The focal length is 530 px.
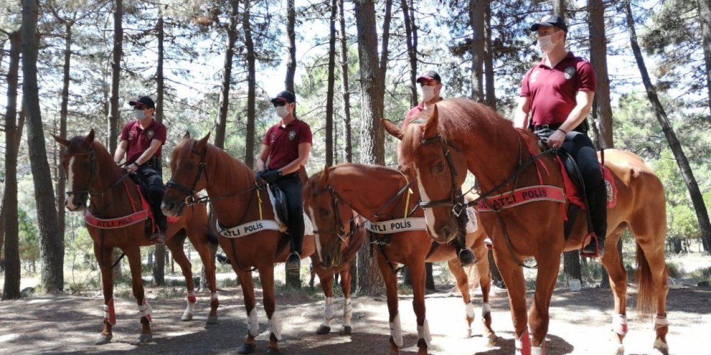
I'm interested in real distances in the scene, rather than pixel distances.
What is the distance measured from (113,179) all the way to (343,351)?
13.1 ft

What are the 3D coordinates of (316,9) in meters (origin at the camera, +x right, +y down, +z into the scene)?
(-1.13, -4.94, 15.45)

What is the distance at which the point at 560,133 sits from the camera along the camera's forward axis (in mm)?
4230

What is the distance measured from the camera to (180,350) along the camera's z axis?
22.4 ft

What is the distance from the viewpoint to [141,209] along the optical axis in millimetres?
7570

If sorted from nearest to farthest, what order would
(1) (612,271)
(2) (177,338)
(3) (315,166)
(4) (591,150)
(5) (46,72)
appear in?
(4) (591,150), (1) (612,271), (2) (177,338), (5) (46,72), (3) (315,166)

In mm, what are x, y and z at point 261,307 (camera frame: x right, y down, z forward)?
(-1773, 2442, 9906)

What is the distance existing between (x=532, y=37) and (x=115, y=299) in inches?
538

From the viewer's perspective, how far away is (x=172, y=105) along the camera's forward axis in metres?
24.4

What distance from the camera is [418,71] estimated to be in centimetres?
1825

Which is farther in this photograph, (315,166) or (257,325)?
(315,166)

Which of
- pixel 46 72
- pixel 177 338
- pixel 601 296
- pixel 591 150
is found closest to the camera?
pixel 591 150

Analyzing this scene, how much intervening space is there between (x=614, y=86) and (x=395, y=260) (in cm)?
1740

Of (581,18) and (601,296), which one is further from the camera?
(581,18)

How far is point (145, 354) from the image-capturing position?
6.66 meters

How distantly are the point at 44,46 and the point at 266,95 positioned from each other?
7.45m

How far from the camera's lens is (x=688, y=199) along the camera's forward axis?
44.7 meters

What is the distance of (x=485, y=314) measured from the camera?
663cm

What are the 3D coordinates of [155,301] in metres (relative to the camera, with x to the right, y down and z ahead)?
(-4.26, 2.64, 11.18)

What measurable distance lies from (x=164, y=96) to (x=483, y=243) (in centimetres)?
1743

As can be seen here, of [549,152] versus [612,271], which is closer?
[549,152]

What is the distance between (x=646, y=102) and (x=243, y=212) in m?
34.3

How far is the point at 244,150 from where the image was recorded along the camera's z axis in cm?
2633
